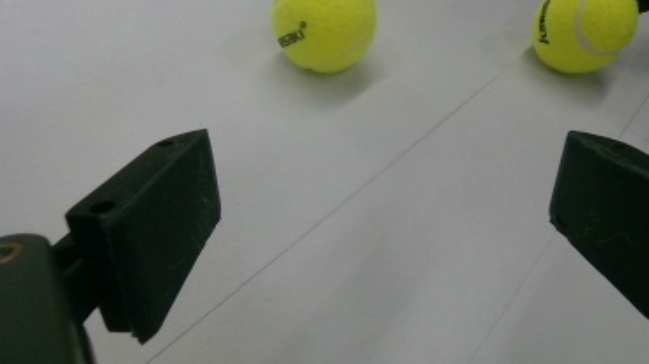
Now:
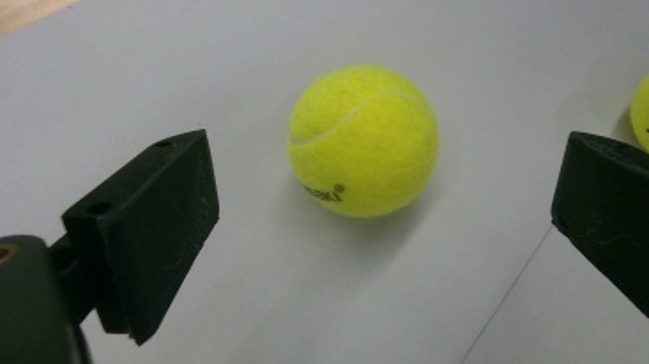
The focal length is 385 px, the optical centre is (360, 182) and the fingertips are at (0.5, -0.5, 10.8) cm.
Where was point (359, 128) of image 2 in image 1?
out of view
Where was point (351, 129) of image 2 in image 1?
out of view
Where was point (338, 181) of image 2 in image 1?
[302, 18]
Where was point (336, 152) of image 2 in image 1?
out of view
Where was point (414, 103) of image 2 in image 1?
out of view
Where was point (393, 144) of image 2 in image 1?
out of view
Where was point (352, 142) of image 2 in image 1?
out of view
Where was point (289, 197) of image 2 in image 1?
[267, 65]
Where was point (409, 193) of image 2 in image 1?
[352, 37]
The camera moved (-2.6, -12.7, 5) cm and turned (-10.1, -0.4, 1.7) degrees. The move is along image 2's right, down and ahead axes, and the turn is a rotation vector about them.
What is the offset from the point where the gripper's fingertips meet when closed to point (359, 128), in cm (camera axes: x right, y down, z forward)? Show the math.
Same point in image 1: out of view, so can't triangulate
Estimated depth ≈ 14.0 cm
Right of the camera = (x - centre x) · depth / focal length = (359 - 360) · 14.0 / 385 = 0.0 cm
Down from the camera = (y - centre y) · depth / focal length = (128 - 182) · 14.0 / 385 = -2.0 cm
Offset = (right, down, depth) - fingertips = (0.0, -2.0, 14.0) - (0.5, -0.5, 10.8) = (-0.5, -1.5, 3.2) cm
Would the fingertips close on that exact spot? no
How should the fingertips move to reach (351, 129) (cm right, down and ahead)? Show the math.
Same point in image 1: out of view, so can't triangulate
Estimated depth ≈ 14.0 cm
Right of the camera = (x - centre x) · depth / focal length = (351 - 360) · 14.0 / 385 = -0.3 cm
Down from the camera = (y - centre y) · depth / focal length = (129 - 182) · 14.0 / 385 = -1.9 cm
Offset = (right, down, depth) - fingertips = (-0.3, -1.9, 14.0) - (0.5, -0.5, 10.8) = (-0.8, -1.4, 3.2) cm
Would the fingertips close on that exact spot? no
